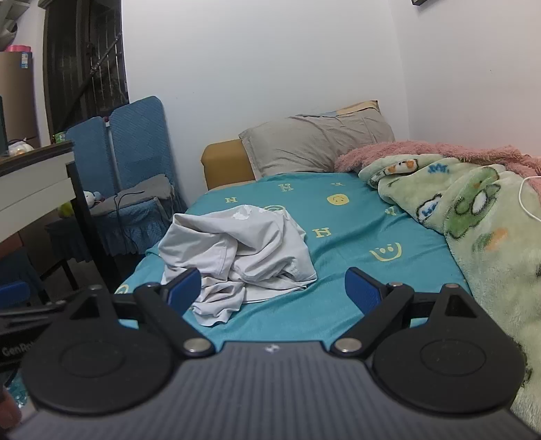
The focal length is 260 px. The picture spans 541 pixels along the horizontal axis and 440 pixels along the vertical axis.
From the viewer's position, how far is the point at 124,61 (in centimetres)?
111.2

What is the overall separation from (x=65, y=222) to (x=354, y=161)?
134.0cm

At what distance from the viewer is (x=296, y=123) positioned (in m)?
1.066

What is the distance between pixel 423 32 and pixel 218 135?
112.1 cm

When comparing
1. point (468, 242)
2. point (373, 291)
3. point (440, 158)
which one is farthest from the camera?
point (440, 158)

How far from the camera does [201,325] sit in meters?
0.353

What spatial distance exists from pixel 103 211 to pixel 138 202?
0.182 meters

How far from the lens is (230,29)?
103.5 centimetres

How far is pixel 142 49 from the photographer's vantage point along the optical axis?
108.1cm

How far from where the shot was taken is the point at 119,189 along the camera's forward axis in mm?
1340

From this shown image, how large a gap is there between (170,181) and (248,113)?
55.7 cm

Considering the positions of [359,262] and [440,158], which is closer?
[359,262]

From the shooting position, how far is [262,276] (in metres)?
0.391

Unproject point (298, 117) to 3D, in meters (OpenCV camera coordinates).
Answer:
(0.125, -0.456, 1.086)

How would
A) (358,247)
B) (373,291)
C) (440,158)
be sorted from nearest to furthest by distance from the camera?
(373,291), (358,247), (440,158)

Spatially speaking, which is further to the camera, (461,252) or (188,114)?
(188,114)

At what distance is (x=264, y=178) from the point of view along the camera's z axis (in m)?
1.000

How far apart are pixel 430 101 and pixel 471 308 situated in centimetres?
119.8

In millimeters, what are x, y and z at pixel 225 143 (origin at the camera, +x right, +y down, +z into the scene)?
(-217, -366, 1198)

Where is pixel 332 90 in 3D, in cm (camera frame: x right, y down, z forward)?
(30.4, -63.3, 113.3)

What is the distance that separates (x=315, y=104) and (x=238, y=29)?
0.563m

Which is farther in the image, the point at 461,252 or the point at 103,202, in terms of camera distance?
the point at 103,202

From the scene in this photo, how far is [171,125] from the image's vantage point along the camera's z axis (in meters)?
1.253
